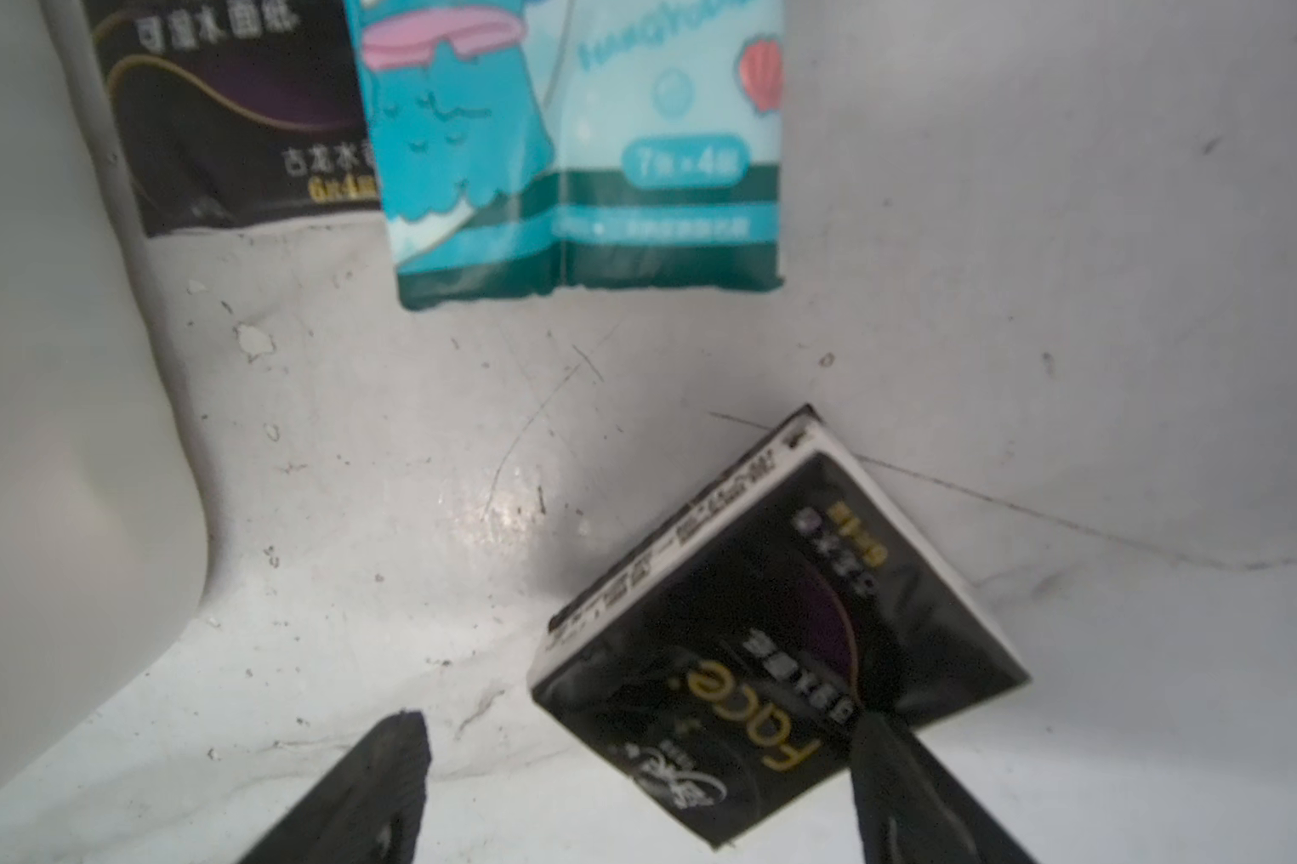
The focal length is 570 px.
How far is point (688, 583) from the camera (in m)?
0.087
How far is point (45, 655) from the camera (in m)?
0.101
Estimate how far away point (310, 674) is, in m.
0.141
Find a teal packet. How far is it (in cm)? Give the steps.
Location: (568, 43)
Edge pixels: (365, 109), (779, 107)
Size in pixels = √((779 - 365)² + (109 - 107)²) = 414 px
Physical size ≈ 5.0 cm
Distance = focal length · physical size / size in pixels = 570 · 5.0 / 414 = 6.9 cm
